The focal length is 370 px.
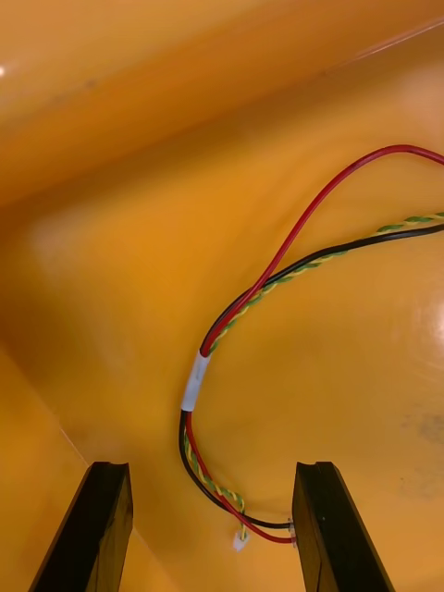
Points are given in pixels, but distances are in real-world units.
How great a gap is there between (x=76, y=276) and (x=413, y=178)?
0.103 metres

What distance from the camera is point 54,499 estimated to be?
12.6 cm

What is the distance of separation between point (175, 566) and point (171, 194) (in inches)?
6.70

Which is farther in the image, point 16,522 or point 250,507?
point 250,507

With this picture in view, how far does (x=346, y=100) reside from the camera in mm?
94

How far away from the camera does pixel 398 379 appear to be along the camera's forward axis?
0.423ft

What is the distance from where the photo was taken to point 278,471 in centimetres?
14.6

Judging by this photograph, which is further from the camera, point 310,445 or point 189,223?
point 310,445

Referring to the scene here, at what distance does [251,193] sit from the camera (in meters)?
0.103

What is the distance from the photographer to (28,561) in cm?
10.8

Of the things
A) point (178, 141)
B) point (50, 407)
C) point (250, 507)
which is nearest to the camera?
point (178, 141)

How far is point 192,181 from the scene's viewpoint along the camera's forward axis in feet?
0.334

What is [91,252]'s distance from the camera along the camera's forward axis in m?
0.110

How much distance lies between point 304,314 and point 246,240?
3.2 cm

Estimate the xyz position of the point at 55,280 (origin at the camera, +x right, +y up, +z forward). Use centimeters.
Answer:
(-4.9, 0.5, 11.3)

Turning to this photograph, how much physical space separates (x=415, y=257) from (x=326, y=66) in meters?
0.061

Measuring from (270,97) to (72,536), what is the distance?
0.383 ft

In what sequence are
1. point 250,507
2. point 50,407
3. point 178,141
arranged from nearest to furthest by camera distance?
1. point 178,141
2. point 50,407
3. point 250,507

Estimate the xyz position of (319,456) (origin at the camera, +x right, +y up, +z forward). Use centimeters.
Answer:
(4.2, -6.3, 14.3)

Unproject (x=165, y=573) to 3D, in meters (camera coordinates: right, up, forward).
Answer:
(-0.023, -0.132, 0.172)

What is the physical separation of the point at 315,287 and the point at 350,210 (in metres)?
0.025

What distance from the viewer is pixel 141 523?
0.158 metres

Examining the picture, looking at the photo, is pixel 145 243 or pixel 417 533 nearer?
pixel 145 243
